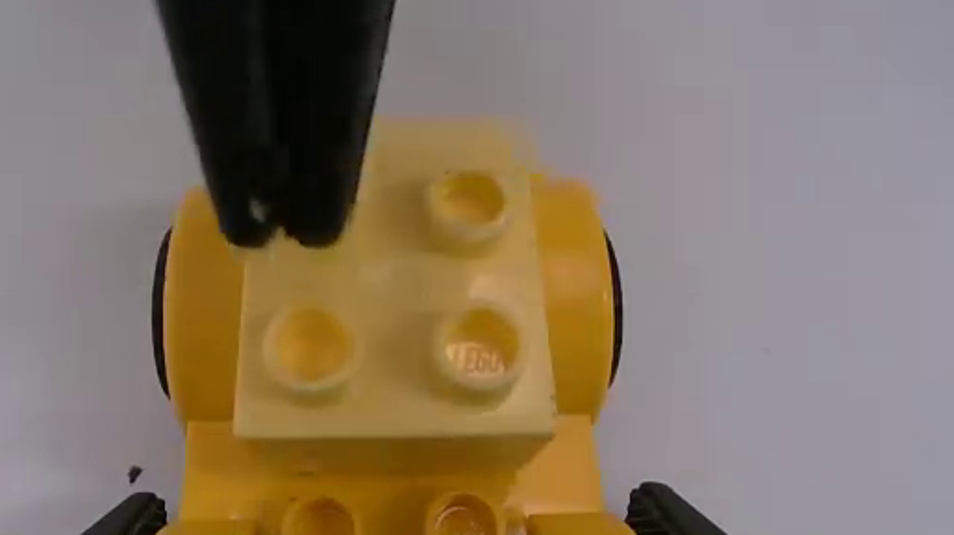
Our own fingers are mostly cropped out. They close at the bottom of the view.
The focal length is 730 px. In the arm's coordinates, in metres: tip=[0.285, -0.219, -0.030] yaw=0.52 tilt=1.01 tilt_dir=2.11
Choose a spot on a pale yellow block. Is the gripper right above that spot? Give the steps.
Pale yellow block: at (395, 356)
Going straight down, the gripper lands at: (397, 532)
Error right in the picture ≈ 0.001 m
Error up in the picture ≈ 0.011 m
Picture right, in the arm's axes = (cos(yaw), sin(yaw)) = (cos(0.52), sin(0.52)) = (0.868, 0.497)
Picture up, in the arm's axes = (-sin(yaw), cos(yaw)) = (-0.497, 0.868)
Move = error right × picture right + error up × picture up = 0.001 × (0.868, 0.497) + 0.011 × (-0.497, 0.868) = (-0.005, 0.010) m
Target = tip + move = (0.285, -0.219) + (-0.005, 0.010) = (0.280, -0.209) m
Length of the move = √((-0.005)² + 0.010²) = 0.011 m
Lined up (within 0.02 m)? 0.011 < 0.02, so yes
